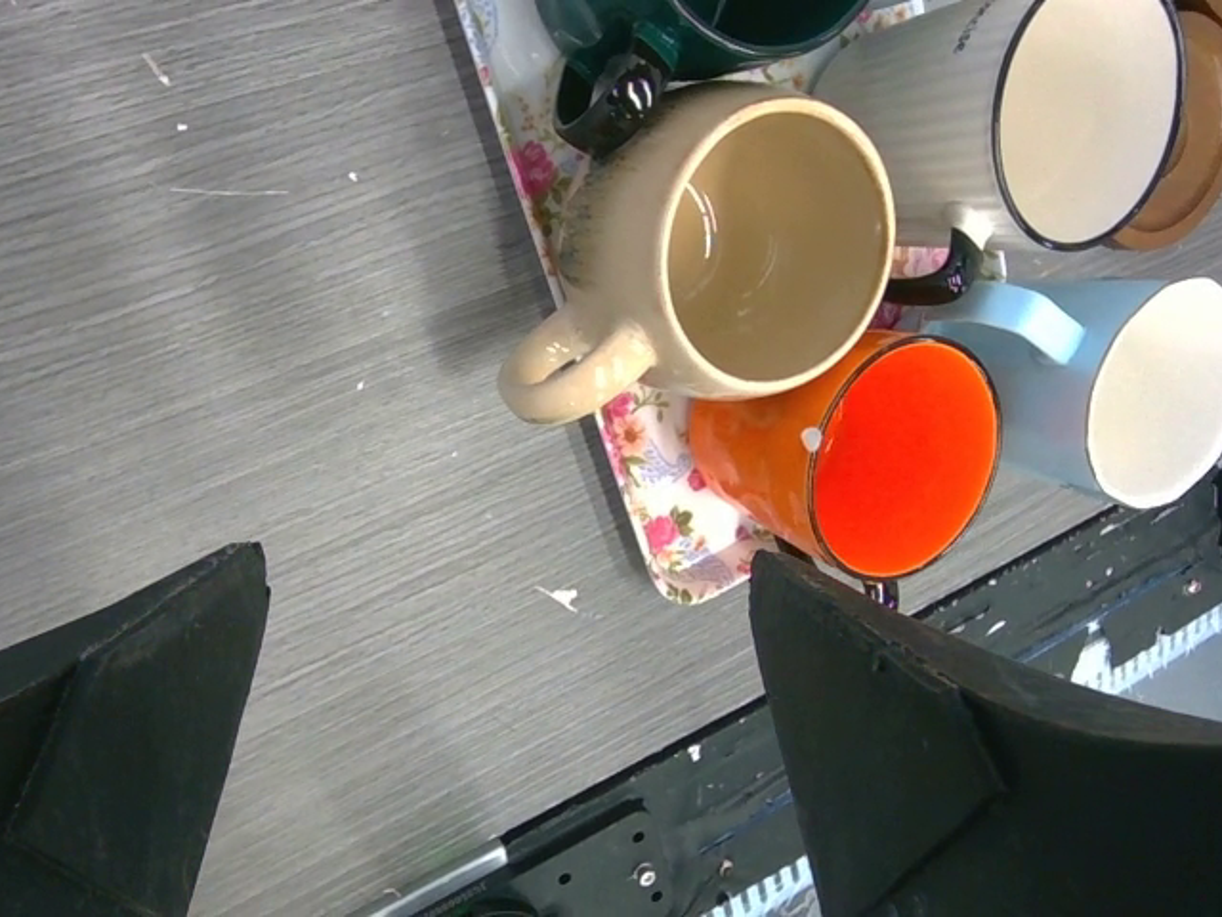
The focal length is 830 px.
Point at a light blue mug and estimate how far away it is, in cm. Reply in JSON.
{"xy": [1112, 354], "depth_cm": 27.4}
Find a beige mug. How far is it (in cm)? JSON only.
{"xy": [730, 220], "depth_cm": 30.0}
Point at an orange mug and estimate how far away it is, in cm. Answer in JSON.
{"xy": [854, 459], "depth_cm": 28.0}
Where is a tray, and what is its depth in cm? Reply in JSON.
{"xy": [701, 539], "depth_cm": 37.1}
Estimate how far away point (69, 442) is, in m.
0.28
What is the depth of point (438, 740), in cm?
35.3
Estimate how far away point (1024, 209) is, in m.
0.27
